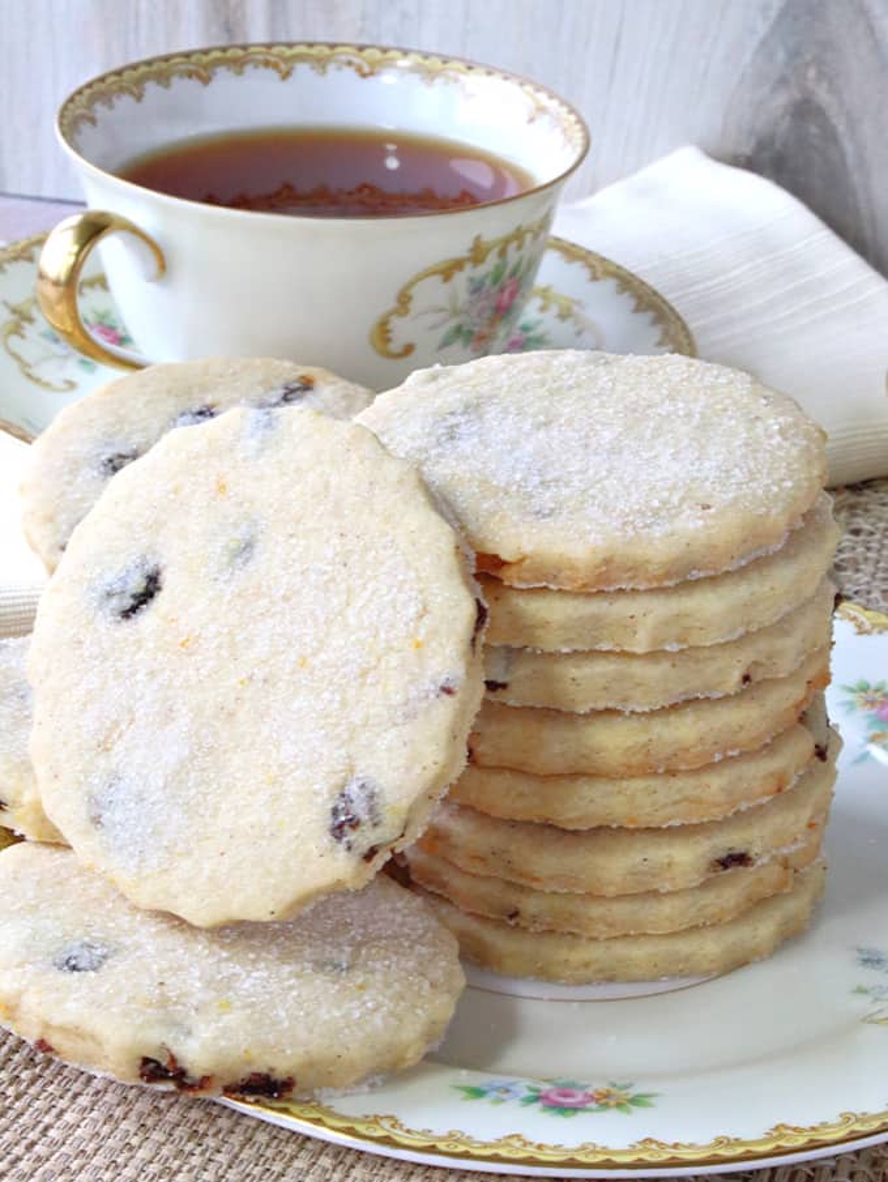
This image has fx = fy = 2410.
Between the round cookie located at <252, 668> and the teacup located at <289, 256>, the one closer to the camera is the round cookie.
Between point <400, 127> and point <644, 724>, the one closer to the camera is point <644, 724>.
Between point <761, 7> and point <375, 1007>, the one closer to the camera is point <375, 1007>.
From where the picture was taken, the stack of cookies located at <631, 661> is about 325 mm away.
